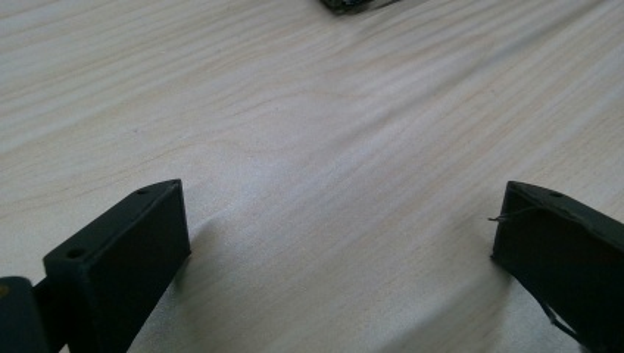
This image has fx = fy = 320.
I'm checking: point (233, 172) further than 23 cm from the camera? nope
Range to point (431, 305)? Roughly is fine. 9 cm
Tell me how far it is between point (346, 322) and point (599, 40). Roughly is fine. 16 cm
